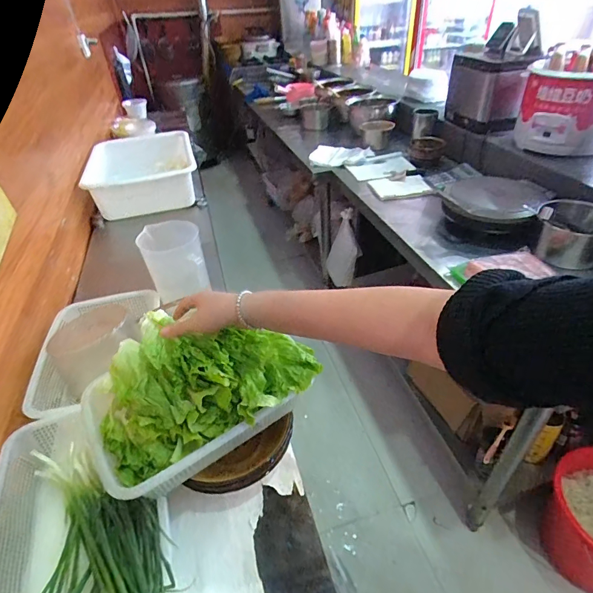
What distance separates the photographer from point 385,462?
1.35 metres

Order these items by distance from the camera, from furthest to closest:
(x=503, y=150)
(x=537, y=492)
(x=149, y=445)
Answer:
(x=503, y=150) → (x=537, y=492) → (x=149, y=445)

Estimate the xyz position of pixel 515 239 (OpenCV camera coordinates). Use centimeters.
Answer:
(58.2, -15.0, 103.0)

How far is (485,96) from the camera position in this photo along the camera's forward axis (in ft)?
4.46

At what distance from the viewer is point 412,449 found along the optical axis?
1362 mm

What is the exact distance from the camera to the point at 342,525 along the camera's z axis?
1211 millimetres

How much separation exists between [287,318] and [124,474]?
0.921ft

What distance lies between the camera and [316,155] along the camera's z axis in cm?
151.6

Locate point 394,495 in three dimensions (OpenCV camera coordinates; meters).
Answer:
(0.320, 0.651, 1.272)

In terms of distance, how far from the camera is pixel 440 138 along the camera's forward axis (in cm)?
142.3

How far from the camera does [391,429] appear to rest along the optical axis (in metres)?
1.41

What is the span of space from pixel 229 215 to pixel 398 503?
1542 mm

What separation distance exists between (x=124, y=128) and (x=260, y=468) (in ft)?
5.64

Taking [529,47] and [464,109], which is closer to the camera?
[529,47]

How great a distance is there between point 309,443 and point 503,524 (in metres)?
0.64

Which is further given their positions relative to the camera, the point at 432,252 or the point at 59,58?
the point at 59,58

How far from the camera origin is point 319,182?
4.969 feet

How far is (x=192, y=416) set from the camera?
0.47m

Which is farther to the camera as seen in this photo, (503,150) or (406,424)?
(406,424)

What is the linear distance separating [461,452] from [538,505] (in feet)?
0.79

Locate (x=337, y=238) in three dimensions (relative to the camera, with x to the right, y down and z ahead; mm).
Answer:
(164, -231, 1534)

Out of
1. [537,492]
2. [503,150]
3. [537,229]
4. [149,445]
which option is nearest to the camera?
[149,445]

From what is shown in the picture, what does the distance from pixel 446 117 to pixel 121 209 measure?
1238mm
